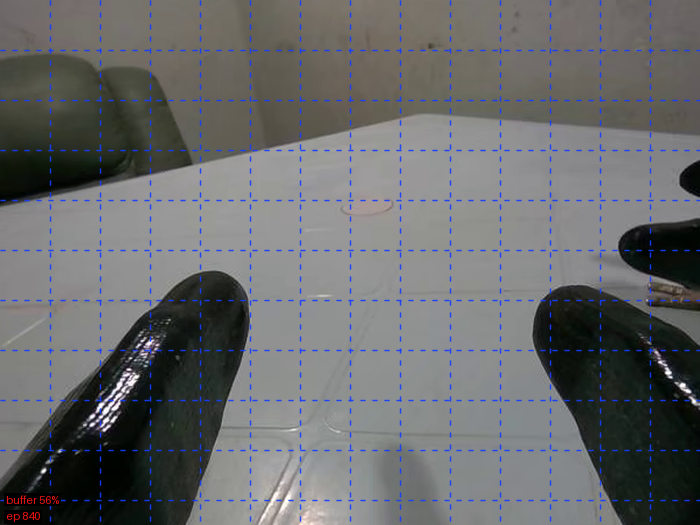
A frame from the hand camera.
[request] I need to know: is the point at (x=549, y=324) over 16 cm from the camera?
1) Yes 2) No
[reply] 2)
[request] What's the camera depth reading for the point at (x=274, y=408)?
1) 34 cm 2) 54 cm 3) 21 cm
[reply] 3)
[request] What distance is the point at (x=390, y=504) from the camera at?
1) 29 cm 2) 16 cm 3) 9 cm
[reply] 2)
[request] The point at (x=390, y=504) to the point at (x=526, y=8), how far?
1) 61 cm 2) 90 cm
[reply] 2)
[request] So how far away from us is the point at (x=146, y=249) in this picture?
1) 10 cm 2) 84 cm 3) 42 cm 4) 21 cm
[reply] 3)
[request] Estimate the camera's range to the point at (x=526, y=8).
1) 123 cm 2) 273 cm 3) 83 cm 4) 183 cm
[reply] 3)
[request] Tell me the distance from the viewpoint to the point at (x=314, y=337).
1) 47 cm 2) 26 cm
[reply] 2)
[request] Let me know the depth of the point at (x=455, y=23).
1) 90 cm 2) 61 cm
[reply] 1)
